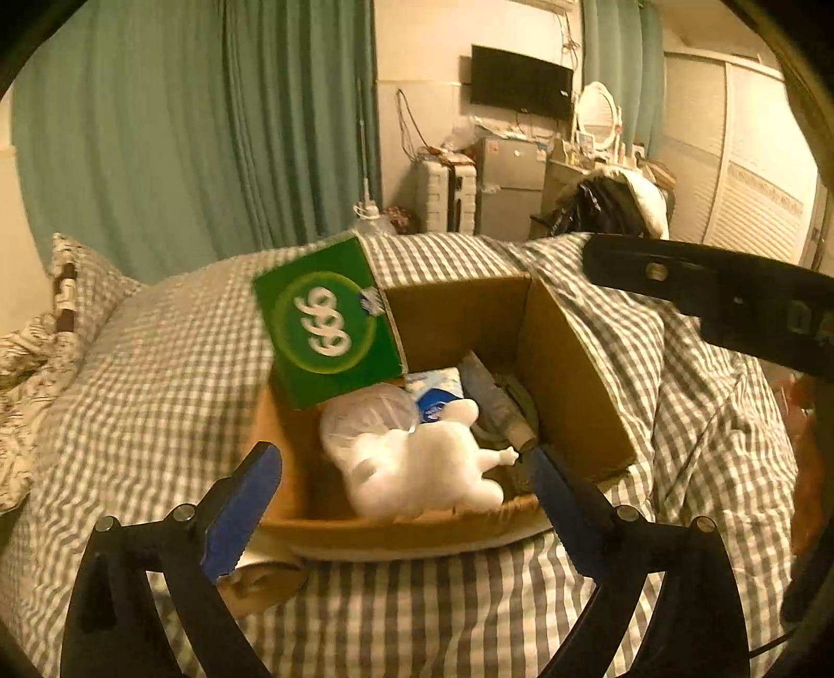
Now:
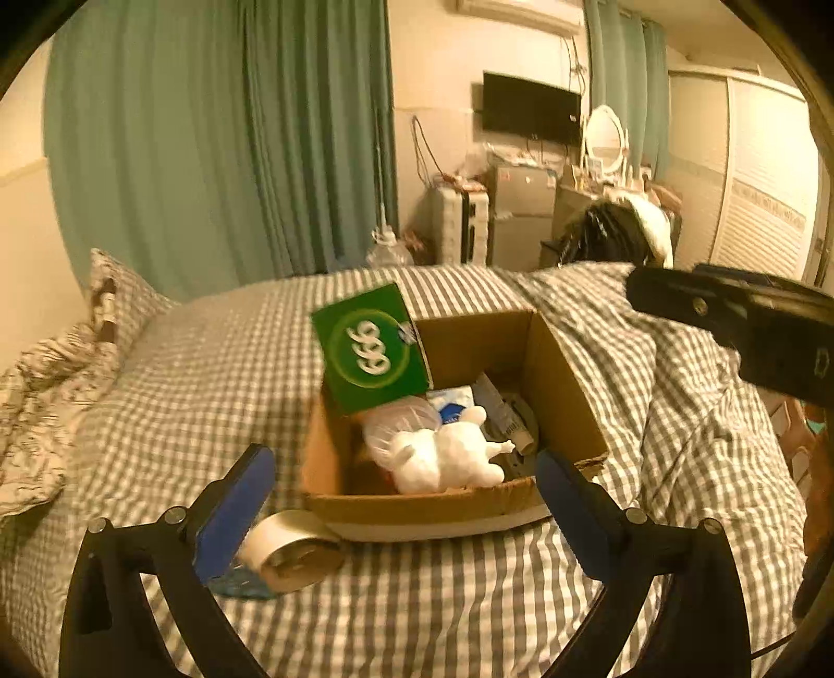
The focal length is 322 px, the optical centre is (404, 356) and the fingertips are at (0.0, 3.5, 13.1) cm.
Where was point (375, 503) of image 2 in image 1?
[338, 529]
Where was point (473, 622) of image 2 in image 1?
[462, 653]
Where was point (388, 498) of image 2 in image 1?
[353, 524]
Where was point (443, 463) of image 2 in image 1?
[423, 477]
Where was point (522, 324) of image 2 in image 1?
[517, 292]
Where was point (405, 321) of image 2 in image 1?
[370, 287]
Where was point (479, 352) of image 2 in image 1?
[465, 326]
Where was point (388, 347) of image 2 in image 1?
[348, 320]
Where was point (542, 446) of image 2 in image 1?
[543, 441]
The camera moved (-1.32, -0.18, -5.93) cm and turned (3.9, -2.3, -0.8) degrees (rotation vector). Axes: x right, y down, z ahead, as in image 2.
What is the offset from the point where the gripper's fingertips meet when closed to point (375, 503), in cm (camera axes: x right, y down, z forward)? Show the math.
Match in image 1: (338, 529)
Lens distortion: too large to triangulate
Estimated depth ≈ 18.9 cm
Right of the camera ≈ -1.8 cm
Down from the camera ≈ 9.3 cm
From the fingertips = (right, down, depth) − fingertips = (-1.8, 9.3, 18.9) − (0.0, 3.5, 13.1) = (-1.8, 5.8, 5.8) cm
Between the fingers? no
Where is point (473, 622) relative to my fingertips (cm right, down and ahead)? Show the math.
Match in image 1: (462, 653)
Lens distortion: too large to triangulate
Estimated depth ≈ 19.2 cm
Right of the camera ≈ 5.6 cm
Down from the camera ≈ 21.8 cm
From the fingertips = (right, down, depth) − fingertips = (5.6, 21.8, 19.2) − (0.0, 3.5, 13.1) = (5.6, 18.3, 6.1) cm
Between the fingers? no
